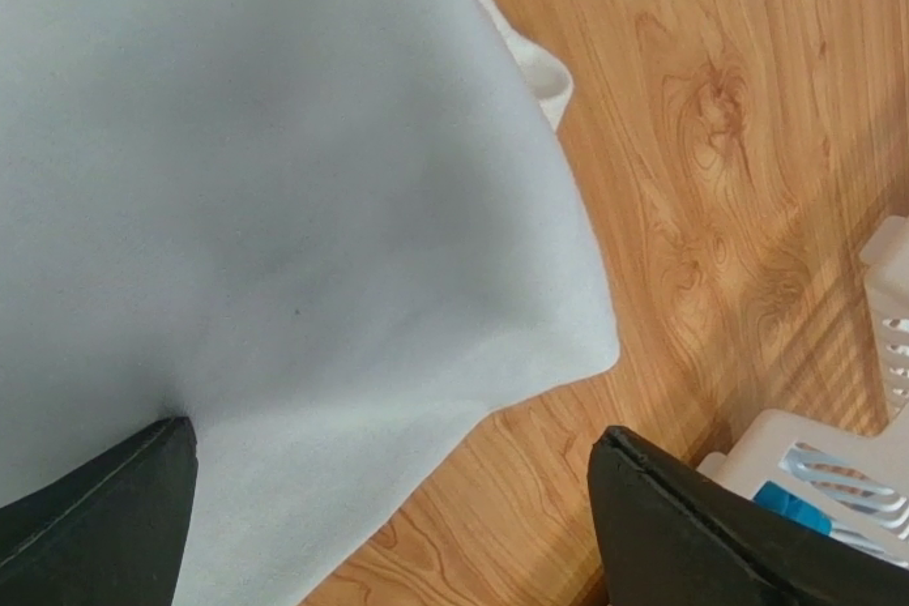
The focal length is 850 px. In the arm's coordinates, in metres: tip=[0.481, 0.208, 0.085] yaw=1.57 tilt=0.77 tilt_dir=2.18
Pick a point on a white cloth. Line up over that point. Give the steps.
White cloth: at (64, 156)
Going straight down, the gripper lands at: (319, 385)
Error right in the image: about -0.040 m
Error up in the image: about 0.052 m
Image right, in the arm's axes = (cos(yaw), sin(yaw)) = (cos(1.57), sin(1.57)) = (0.001, 1.000)
Image up, in the arm's axes = (-sin(yaw), cos(yaw)) = (-1.000, 0.001)
Move = error right * image right + error up * image up = -0.040 * (0.001, 1.000) + 0.052 * (-1.000, 0.001) = (-0.052, -0.040) m
Target = tip + move = (0.481, 0.208) + (-0.052, -0.040) = (0.429, 0.168) m
Distance to move = sqrt((-0.052)^2 + (-0.040)^2) = 0.066 m
Already lined up (within 0.02 m)? 0.066 >= 0.02, so no
